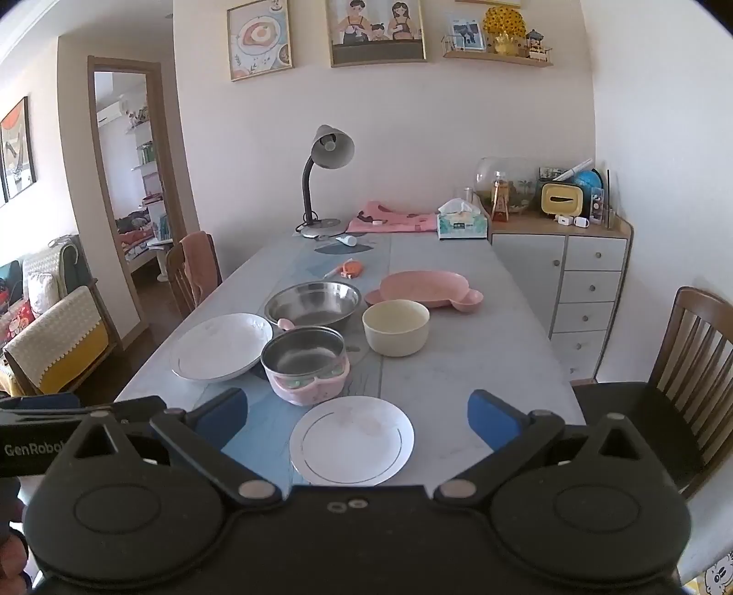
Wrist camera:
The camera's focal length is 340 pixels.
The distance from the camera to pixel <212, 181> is 1.42 meters.
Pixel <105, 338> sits 1.75 meters from the camera.
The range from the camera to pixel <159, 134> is 2.37 meters.
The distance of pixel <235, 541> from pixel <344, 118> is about 1.45 meters.
